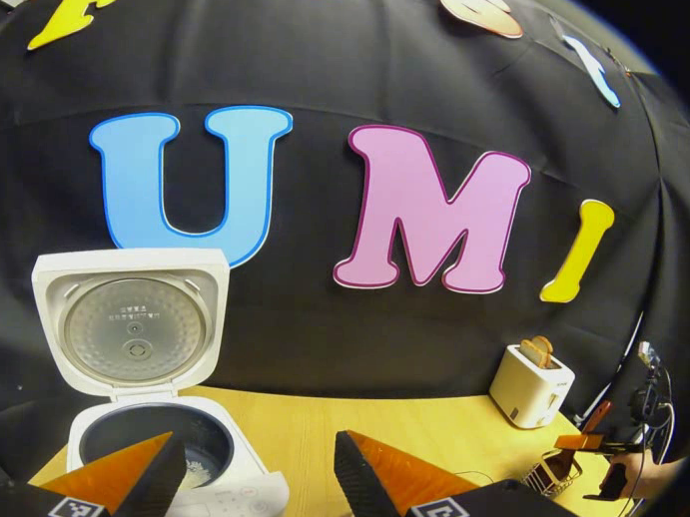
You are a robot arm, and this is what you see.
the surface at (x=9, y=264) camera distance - 0.40 m
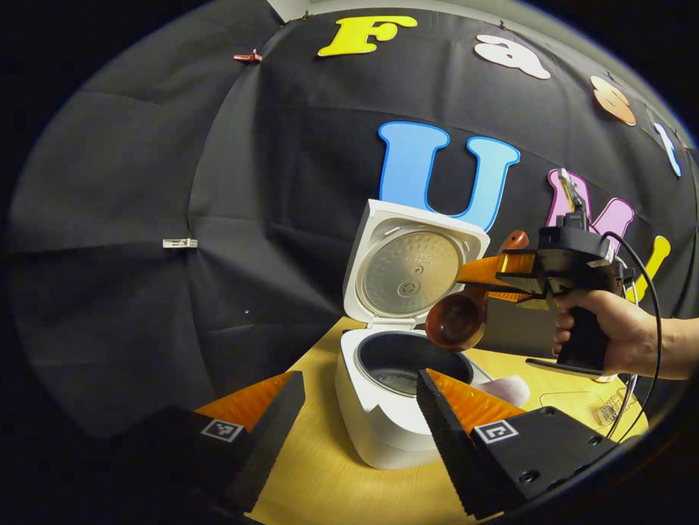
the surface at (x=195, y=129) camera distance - 0.44 m
